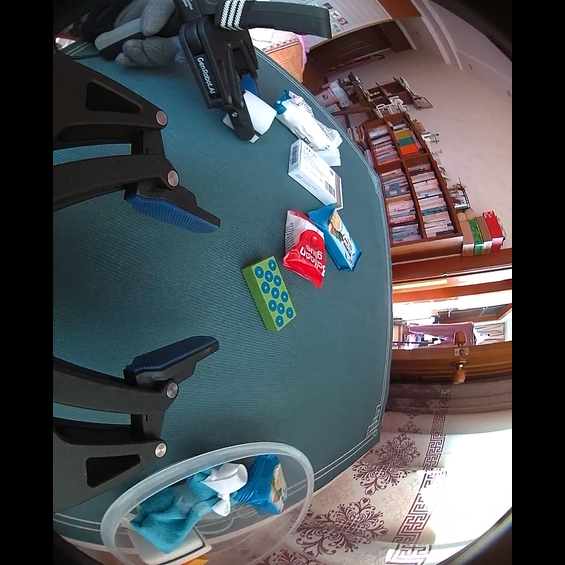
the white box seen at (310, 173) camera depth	247 mm
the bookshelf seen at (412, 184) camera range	1286 mm
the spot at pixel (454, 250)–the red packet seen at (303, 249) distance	1478 mm
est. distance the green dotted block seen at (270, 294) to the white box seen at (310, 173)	168 mm
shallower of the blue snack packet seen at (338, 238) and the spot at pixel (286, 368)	the spot at pixel (286, 368)
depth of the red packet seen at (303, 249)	202 mm
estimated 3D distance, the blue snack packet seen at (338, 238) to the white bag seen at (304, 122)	174 mm
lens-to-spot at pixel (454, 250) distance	1062 mm
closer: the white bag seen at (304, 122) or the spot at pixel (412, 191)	the white bag seen at (304, 122)
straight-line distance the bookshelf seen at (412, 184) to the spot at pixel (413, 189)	58 mm
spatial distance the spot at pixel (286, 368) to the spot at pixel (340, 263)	160 mm
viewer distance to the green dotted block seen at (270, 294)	182 mm
